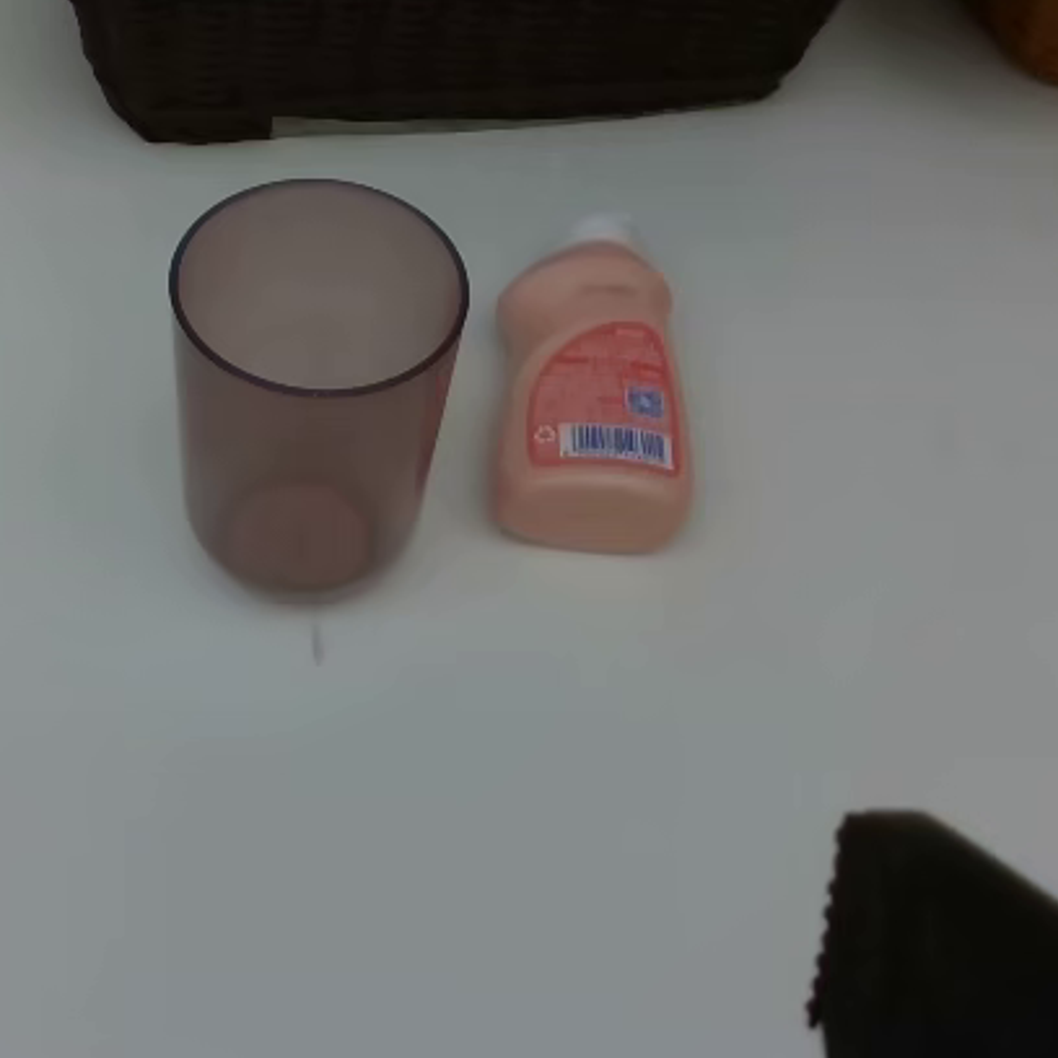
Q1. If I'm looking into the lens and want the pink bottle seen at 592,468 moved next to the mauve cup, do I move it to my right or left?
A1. right

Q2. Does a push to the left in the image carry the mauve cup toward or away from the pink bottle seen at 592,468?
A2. away from

